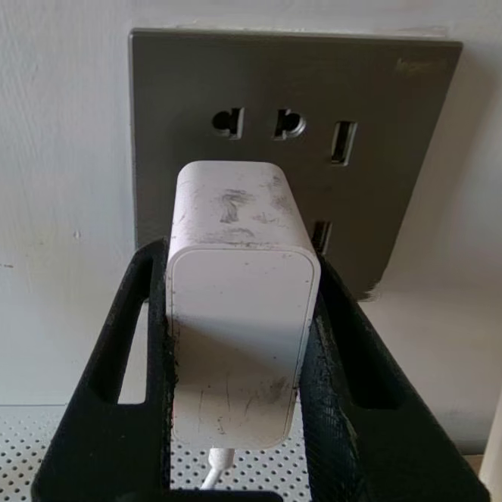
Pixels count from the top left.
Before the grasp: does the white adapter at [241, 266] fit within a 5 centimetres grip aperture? yes
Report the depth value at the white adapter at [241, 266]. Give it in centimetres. 9.6 centimetres
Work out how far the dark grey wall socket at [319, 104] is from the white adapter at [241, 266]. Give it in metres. 0.070 metres
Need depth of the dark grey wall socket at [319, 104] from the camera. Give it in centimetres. 14.0 centimetres
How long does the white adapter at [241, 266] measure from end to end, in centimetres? 7.3 centimetres
